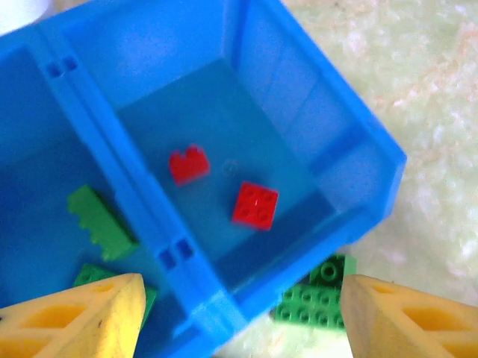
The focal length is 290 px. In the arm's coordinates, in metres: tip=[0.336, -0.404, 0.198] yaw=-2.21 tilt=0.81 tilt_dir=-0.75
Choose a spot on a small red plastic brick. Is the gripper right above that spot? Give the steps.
Small red plastic brick: pixel (256, 203)
Spot straight below the gripper: (220, 268)
Error right in the image ≈ 0.026 m
Error up in the image ≈ 0.053 m
Image right, in the arm's axes = (cos(yaw), sin(yaw)) = (cos(-2.21), sin(-2.21)) = (-0.597, -0.803)
Image up, in the arm's axes = (-sin(yaw), cos(yaw)) = (0.803, -0.597)
Move = error right × image right + error up × image up = 0.026 × (-0.597, -0.803) + 0.053 × (0.803, -0.597) = (0.027, -0.053) m
New position = tip + move = (0.336, -0.404) + (0.027, -0.053) = (0.363, -0.457) m
Distance to move = √(0.027² + (-0.053)²) = 0.059 m
Lined up (within 0.02 m)? 0.059 ≥ 0.02, so no
